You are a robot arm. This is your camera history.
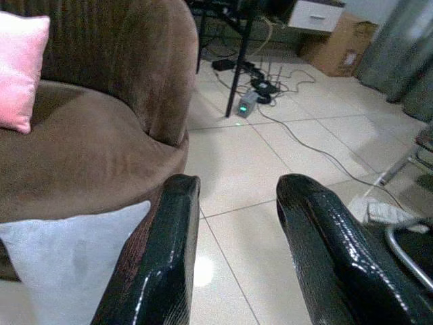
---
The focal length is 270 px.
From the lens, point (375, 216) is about 119.9 centimeters away.
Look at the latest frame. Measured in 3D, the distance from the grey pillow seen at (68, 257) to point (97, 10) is 67.6 centimeters.
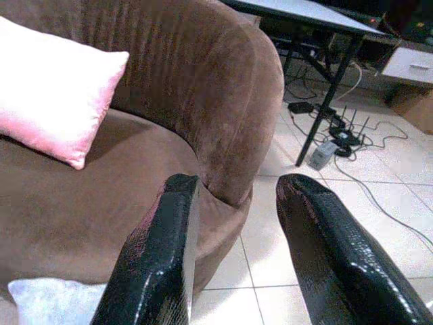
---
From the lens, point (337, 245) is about 6.1 centimeters away.
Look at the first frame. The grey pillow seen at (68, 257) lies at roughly 51.4 centimeters from the camera.
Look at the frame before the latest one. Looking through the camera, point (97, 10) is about 79.1 centimeters away.
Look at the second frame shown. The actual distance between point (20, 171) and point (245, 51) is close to 55.6 centimeters.
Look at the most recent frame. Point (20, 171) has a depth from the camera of 55.7 centimeters.
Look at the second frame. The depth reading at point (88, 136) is 58.8 centimeters.
